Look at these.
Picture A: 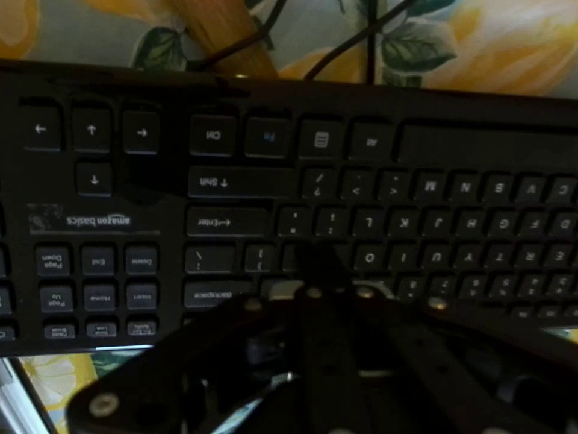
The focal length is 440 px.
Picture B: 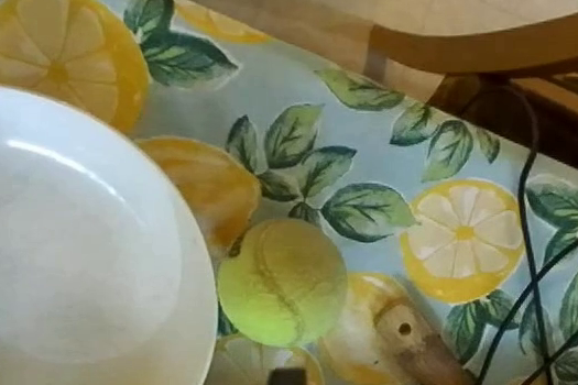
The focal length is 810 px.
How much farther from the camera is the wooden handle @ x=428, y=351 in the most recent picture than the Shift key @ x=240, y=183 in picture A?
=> 286 millimetres
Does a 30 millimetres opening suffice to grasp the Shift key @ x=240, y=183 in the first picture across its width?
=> yes
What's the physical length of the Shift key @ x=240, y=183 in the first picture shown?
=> 48 millimetres
